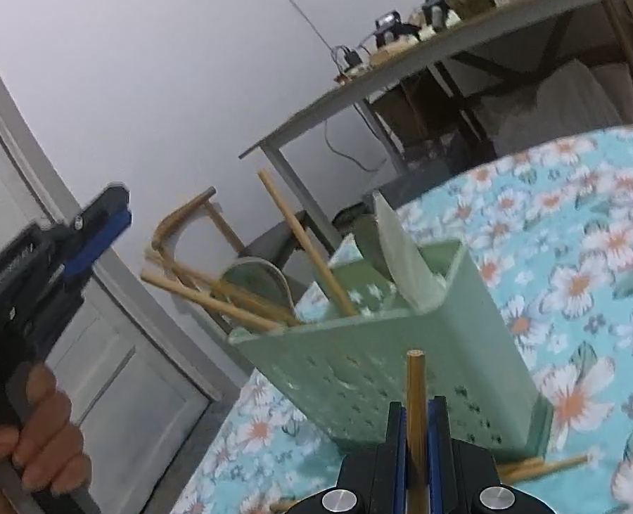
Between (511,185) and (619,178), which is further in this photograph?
(511,185)

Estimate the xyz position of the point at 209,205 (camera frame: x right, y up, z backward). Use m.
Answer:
(-0.443, 0.212, -1.728)

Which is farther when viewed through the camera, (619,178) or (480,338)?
(619,178)

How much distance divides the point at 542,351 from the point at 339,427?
17.1 cm

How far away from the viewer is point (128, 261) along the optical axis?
58.83 inches

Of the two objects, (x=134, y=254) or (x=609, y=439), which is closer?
(x=609, y=439)

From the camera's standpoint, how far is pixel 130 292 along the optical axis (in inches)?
63.85

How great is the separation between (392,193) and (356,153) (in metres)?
1.09

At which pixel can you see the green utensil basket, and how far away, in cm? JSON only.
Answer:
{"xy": [370, 368], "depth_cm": 23.9}

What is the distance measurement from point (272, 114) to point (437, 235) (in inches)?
66.81

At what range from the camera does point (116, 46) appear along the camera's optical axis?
156.6 centimetres

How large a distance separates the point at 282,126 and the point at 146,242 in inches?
29.04

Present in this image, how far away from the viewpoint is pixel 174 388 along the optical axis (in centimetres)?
175.9

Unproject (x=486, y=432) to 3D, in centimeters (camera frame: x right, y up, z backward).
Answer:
(9.8, -10.5, -22.7)

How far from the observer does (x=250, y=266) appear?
0.34m

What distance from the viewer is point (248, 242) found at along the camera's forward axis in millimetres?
1835

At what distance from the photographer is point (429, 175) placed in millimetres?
1227

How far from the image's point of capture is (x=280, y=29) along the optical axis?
2207 mm
